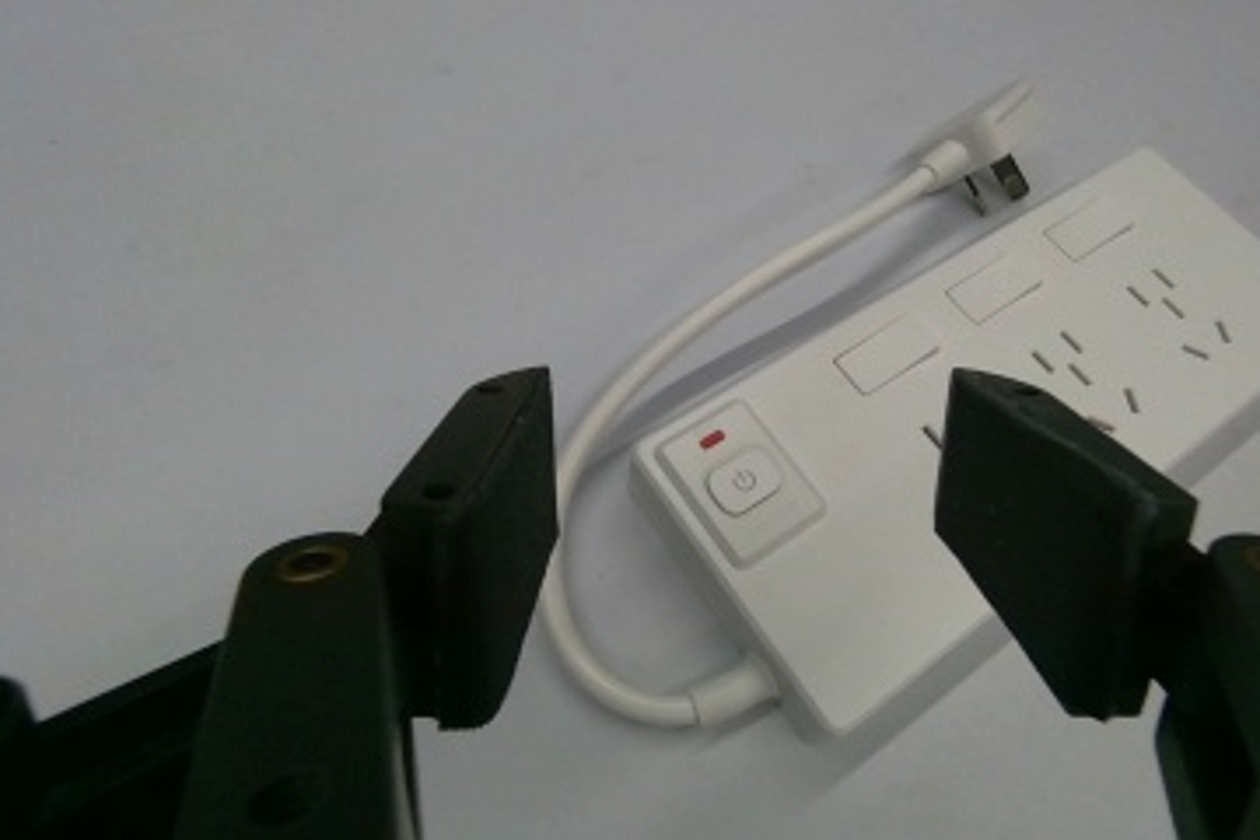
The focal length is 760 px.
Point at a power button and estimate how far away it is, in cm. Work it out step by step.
Pixel: (743, 481)
Endpoints: (715, 501), (772, 461)
Size in the image = sqrt((772 - 715)**2 + (501 - 461)**2) = 70 px
Physical size ~ 1.8 cm
Depth = focal length * physical size / size in the image = 760 * 1.8 / 70 = 19.5 cm
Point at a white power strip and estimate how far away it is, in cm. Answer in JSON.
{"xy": [1121, 302], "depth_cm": 22.8}
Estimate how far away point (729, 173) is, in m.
0.27
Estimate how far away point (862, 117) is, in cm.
29.0
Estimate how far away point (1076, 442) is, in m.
0.08
